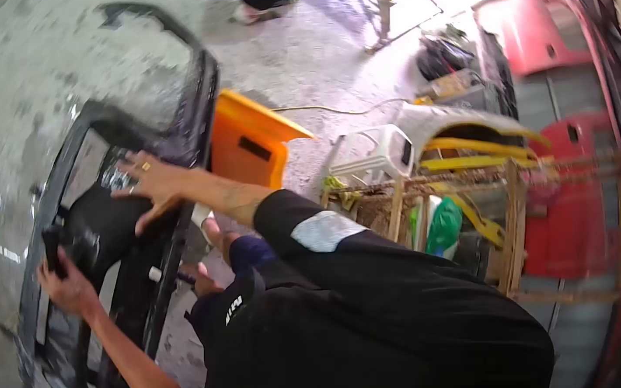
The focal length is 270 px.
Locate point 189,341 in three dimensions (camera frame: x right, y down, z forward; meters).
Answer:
(-0.672, 0.856, 1.249)

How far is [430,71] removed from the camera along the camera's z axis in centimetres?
258.2

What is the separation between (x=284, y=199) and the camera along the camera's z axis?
0.368 m

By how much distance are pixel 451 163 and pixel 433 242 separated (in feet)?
2.599

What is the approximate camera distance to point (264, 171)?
105.7 cm

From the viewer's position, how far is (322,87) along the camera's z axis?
6.124 ft

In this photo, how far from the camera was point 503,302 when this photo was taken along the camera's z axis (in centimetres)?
16.4

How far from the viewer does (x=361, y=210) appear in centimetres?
190.4

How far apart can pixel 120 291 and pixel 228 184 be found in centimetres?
32.5

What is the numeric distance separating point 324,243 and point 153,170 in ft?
1.198

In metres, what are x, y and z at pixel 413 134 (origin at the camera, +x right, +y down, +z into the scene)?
(0.792, -0.448, 1.914)

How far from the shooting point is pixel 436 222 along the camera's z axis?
137.5 centimetres

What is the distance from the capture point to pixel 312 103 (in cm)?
175.0

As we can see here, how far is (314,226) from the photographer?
0.310 metres

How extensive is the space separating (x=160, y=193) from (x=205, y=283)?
674 millimetres

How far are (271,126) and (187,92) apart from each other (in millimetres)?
392

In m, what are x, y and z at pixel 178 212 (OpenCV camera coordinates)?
(-0.273, 0.041, 0.510)
